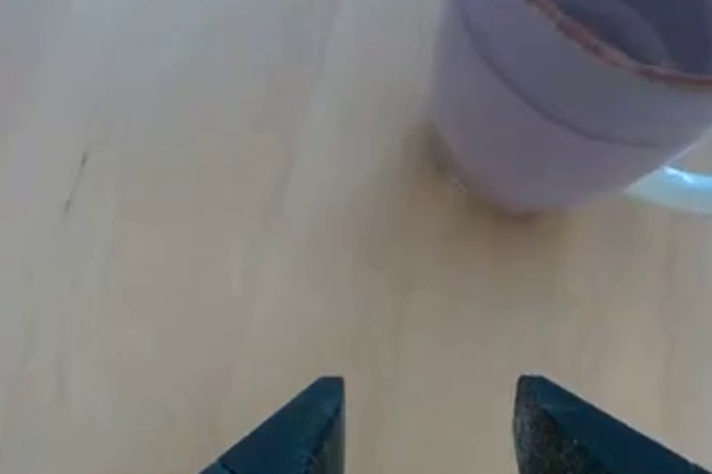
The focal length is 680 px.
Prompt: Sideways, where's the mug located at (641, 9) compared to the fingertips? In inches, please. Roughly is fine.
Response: Right: 3in.

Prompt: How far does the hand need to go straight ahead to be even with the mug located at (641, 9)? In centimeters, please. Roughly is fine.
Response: Around 13cm.

